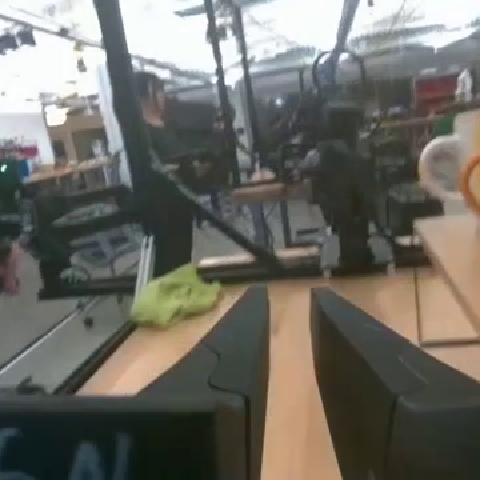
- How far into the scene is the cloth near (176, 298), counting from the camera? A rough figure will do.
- 70cm, roughly.
